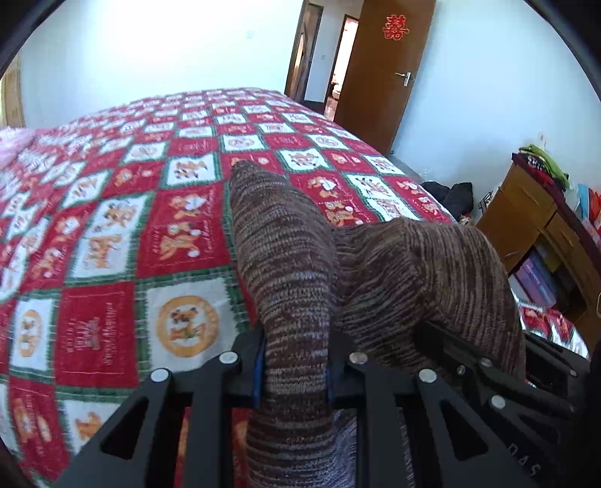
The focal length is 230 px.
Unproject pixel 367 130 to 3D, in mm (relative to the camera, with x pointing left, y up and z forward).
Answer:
(-735, 1279, 2002)

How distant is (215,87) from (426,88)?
1.802 meters

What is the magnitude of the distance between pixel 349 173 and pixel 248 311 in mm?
285

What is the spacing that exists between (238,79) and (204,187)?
1.962 meters

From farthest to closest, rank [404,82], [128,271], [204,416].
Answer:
[404,82] > [128,271] > [204,416]

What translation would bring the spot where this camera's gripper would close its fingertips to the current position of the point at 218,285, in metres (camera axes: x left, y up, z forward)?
(0.060, 0.012, 0.044)

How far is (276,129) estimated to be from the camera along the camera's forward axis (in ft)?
1.388

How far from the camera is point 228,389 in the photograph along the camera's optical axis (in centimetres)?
6.5

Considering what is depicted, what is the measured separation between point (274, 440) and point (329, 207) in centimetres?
25.0

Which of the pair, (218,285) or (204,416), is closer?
(204,416)

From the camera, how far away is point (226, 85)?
59.81 inches

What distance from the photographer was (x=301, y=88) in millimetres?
3034

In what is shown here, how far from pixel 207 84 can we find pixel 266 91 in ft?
3.672

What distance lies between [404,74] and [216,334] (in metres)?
2.298

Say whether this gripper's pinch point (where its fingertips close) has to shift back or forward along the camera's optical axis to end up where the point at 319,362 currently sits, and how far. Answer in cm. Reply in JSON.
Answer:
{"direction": "back", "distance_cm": 5.2}

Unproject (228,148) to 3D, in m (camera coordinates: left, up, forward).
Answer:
(0.108, 0.175, 0.335)

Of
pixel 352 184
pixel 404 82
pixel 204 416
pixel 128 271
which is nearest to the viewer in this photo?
pixel 204 416

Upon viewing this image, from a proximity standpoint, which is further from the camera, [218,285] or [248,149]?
[248,149]

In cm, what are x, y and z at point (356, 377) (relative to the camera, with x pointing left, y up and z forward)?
(-2.1, -4.2, 7.0)

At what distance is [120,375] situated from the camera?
10.5cm

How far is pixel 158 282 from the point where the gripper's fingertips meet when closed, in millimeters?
114

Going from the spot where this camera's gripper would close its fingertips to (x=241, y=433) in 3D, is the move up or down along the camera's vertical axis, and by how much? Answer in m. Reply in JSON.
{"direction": "down", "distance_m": 0.069}

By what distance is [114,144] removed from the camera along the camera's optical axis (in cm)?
30.6

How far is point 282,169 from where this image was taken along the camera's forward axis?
0.317 meters

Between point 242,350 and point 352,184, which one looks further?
point 352,184

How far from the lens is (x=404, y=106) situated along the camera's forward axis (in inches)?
60.38

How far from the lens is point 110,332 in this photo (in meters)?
0.121
